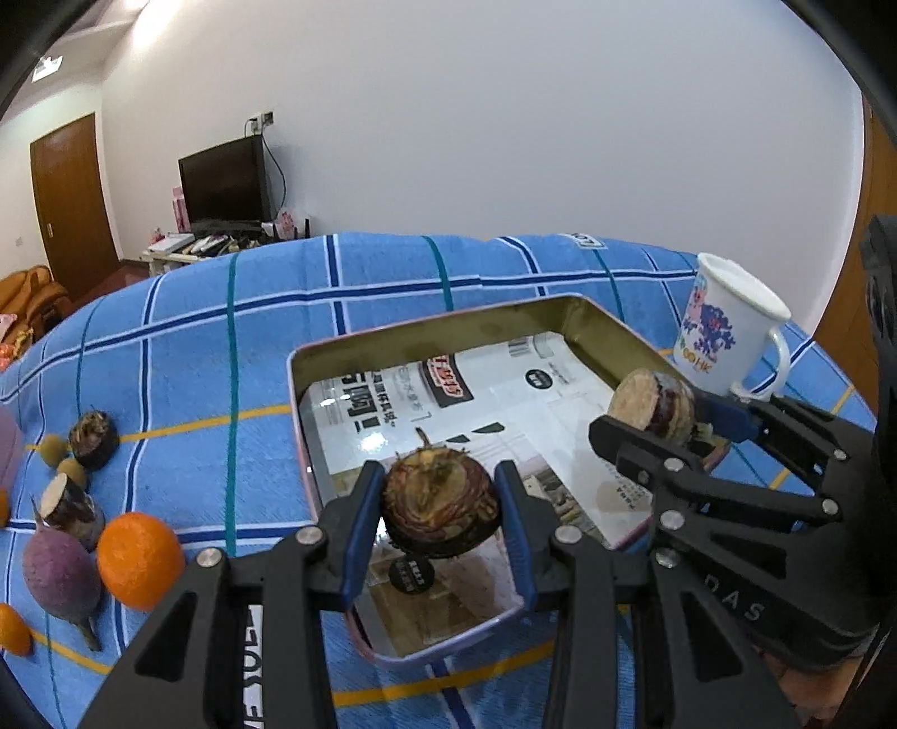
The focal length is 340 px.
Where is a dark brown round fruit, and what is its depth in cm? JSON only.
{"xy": [440, 507], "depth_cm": 10.0}
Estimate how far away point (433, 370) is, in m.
0.21
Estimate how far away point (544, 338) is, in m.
0.25
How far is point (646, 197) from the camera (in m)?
0.82
